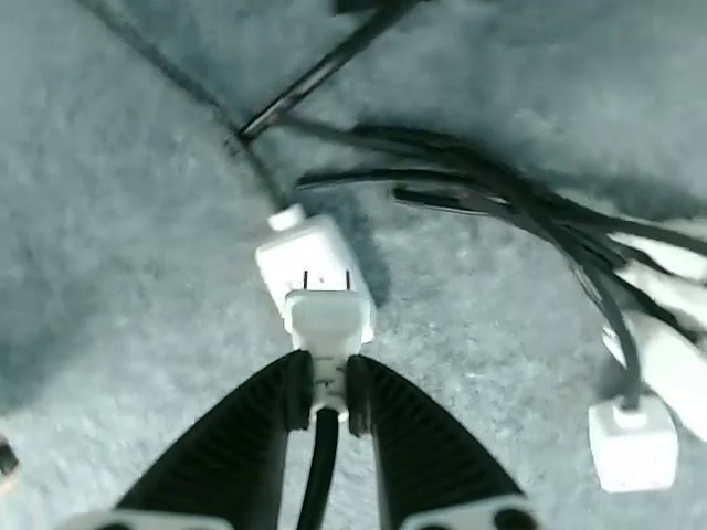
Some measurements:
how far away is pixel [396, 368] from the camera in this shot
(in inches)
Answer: approx. 8 inches
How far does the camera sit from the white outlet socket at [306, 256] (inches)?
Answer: approx. 7 inches
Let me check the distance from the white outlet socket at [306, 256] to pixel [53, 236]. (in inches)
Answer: approx. 4 inches
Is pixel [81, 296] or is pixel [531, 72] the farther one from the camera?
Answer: pixel [81, 296]
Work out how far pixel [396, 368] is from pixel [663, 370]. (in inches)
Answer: approx. 4 inches
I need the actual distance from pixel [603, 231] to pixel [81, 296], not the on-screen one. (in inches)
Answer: approx. 8 inches
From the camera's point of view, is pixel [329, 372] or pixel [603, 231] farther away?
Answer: pixel [603, 231]
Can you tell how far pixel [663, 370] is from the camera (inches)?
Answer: approx. 7 inches
